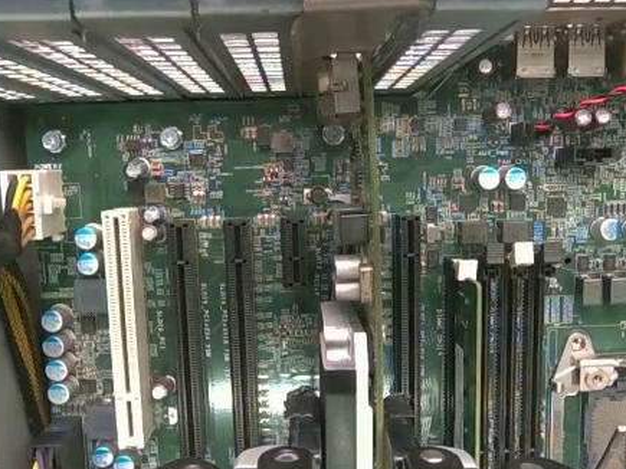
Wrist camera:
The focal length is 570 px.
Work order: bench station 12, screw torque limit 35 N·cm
<question>Looking at this photo, what's the depth of the point at [468, 219] (millimeters)? Answer in a sentence.</question>
<answer>In camera coordinates, the point at [468, 219] has a depth of 210 millimeters.</answer>
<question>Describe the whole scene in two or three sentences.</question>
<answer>A green motherboard sits inside a metal computer case, with vented slot covers along the top. A circuit card stands edge-on near the middle, with expansion slots on either side and memory slots to the right. Colored cables enter from the left, and parts of a gripper can be seen at the bottom edge.</answer>
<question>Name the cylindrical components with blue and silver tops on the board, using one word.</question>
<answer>Capacitors</answer>
<question>what depth is the point at [19, 419] at
Measure in millimeters. Answer in a sentence.</question>
<answer>From where the picture was taken, the point at [19, 419] is about 206 millimeters away.</answer>
<question>distance from camera to the green motherboard at [226, 170] (millimeters)? Answer in a sentence.</question>
<answer>The green motherboard at [226, 170] is at a depth of 207 millimeters.</answer>
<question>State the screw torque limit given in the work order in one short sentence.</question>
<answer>The screw torque limit is 35 N·cm.</answer>
<question>Depth to the gpu at [350, 371], please. Measure in millimeters. Answer in a sentence.</question>
<answer>Measured from the camera, the gpu at [350, 371] is 134 millimeters away.</answer>
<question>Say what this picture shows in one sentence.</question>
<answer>The picture shows the inside of a computer case, with a green motherboard and an expansion card standing upright on it.</answer>
